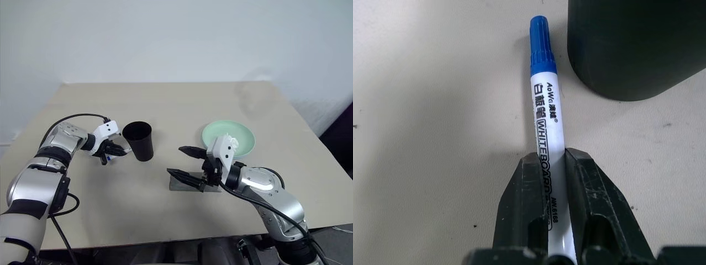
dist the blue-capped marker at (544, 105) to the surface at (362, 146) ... 10.4cm
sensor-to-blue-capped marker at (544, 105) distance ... 10.0cm
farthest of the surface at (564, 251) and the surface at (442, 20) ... The surface at (442, 20)
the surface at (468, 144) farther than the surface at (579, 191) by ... 4.3cm
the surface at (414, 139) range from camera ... 11.8cm
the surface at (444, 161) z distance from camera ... 11.3cm
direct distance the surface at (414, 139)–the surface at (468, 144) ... 3.0cm
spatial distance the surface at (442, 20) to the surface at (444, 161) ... 8.7cm
